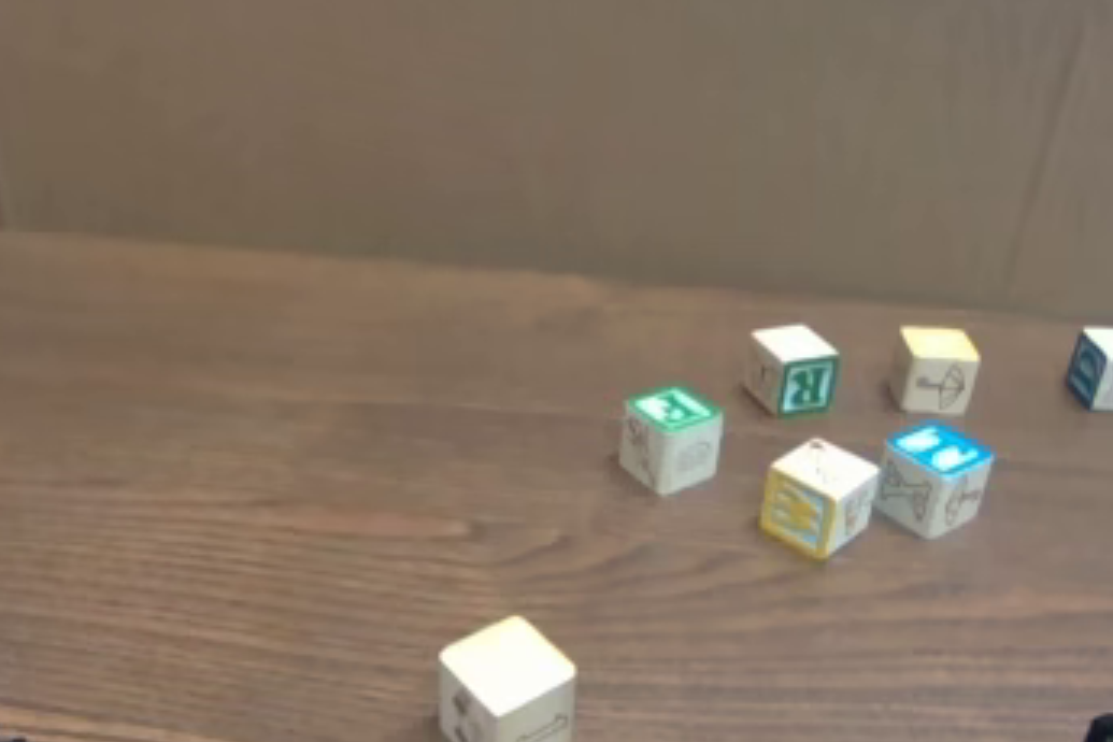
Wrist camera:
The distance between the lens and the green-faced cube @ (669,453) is 41.7 centimetres.
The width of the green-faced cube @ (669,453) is 4.1 centimetres.
